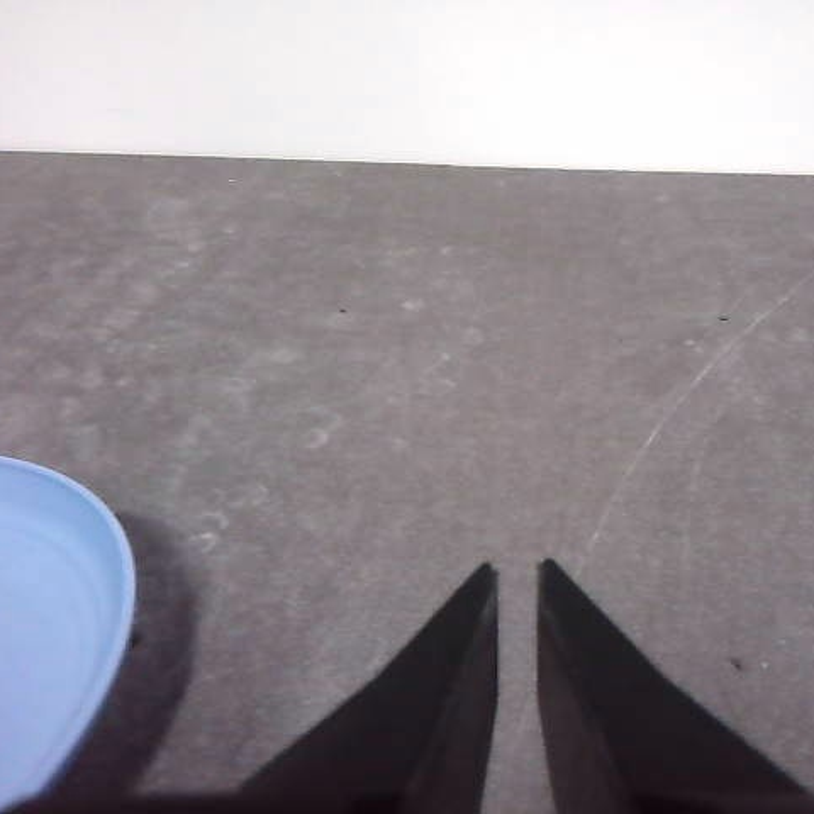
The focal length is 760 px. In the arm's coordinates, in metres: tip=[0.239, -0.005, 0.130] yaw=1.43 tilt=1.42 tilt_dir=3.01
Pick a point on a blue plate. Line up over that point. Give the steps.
Blue plate: pixel (27, 628)
Where the gripper would land: below the picture
Error right in the picture ≈ -0.161 m
Error up in the picture ≈ 0.085 m
Picture right, in the arm's axes = (cos(yaw), sin(yaw)) = (cos(1.43), sin(1.43)) = (0.140, 0.990)
Picture up, in the arm's axes = (-sin(yaw), cos(yaw)) = (-0.990, 0.140)
Move = error right × picture right + error up × picture up = -0.161 × (0.140, 0.990) + 0.085 × (-0.990, 0.140) = (-0.107, -0.147) m
Target = tip + move = (0.239, -0.005) + (-0.107, -0.147) = (0.132, -0.152) m
Distance to move = √((-0.107)² + (-0.147)²) = 0.182 m
Lined up before moving (within 0.02 m)? 0.182 ≥ 0.02, so no
